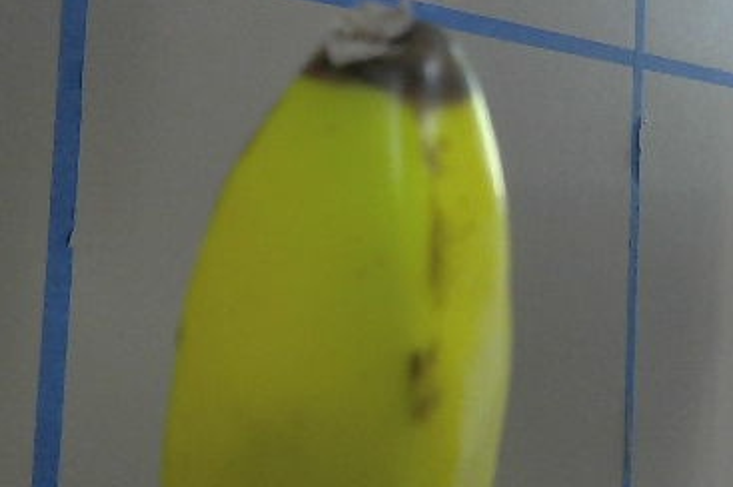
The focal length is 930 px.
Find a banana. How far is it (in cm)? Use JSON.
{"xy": [344, 364], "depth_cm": 9.7}
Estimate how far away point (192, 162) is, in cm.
35.0
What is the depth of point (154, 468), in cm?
33.9
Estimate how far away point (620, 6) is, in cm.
55.4
